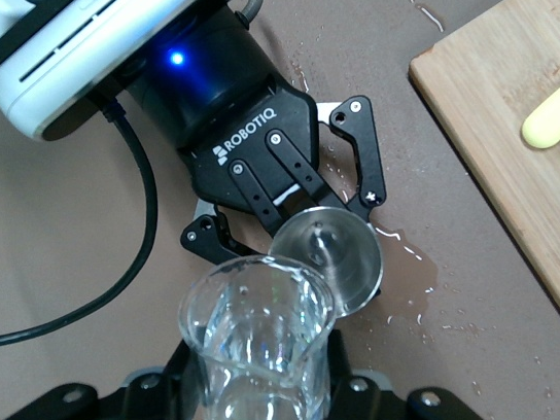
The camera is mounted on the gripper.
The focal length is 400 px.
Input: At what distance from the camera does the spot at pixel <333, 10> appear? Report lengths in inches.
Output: Its depth is about 11.2 in.
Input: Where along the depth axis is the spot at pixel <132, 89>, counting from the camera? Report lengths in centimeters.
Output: The depth is 17.6 cm.
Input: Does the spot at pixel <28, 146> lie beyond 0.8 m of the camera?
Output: No
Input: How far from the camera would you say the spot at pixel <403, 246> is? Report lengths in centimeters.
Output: The spot at pixel <403, 246> sits about 26.6 cm away.
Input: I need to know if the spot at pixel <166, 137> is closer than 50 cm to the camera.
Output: Yes
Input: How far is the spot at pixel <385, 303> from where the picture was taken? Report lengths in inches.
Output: The depth is 10.5 in.
